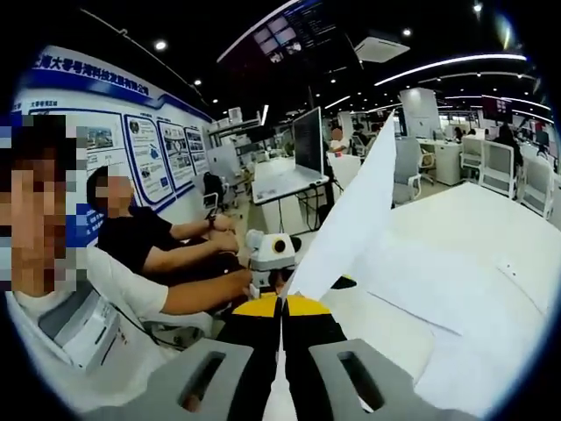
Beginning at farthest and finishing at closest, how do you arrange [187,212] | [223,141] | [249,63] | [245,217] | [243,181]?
[223,141]
[243,181]
[245,217]
[187,212]
[249,63]

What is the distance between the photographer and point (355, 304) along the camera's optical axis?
28.8cm

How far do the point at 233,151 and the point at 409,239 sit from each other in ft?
14.538

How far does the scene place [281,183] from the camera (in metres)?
0.691

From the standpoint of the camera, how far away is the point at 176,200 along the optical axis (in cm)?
227.6

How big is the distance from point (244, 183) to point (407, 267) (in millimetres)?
4339

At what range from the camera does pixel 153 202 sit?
1708 millimetres

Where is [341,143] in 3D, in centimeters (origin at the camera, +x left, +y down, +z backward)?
(-119.8, -137.7, -333.7)

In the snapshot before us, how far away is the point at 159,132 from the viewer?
196.5 cm

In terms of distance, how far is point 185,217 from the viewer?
8.049 ft

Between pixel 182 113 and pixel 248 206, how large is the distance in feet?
7.600

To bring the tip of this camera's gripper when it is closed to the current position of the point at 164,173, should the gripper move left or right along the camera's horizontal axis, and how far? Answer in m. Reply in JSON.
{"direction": "left", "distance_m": 1.536}

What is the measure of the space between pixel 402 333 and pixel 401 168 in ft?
6.486

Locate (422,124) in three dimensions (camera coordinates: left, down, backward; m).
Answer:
(-3.958, -2.467, -3.595)

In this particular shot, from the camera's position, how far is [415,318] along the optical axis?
0.210 m

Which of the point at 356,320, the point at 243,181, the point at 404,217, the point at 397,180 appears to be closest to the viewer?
the point at 356,320

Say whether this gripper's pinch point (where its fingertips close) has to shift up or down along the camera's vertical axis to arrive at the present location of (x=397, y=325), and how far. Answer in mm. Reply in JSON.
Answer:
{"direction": "down", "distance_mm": 130}

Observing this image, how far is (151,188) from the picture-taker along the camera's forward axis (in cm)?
169.0

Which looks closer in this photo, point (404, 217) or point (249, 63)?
point (404, 217)

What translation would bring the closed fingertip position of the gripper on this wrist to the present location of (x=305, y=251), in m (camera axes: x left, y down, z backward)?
(-0.056, 0.050, -0.367)

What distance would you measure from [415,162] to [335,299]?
1.891 meters

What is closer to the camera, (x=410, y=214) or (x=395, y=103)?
(x=410, y=214)

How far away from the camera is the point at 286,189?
61.8 centimetres

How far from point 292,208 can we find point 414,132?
484.8 centimetres

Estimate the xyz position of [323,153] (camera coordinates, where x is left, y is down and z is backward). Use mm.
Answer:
(-140, -196, -571)

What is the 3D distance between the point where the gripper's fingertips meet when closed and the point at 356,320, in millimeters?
216

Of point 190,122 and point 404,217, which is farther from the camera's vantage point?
point 190,122
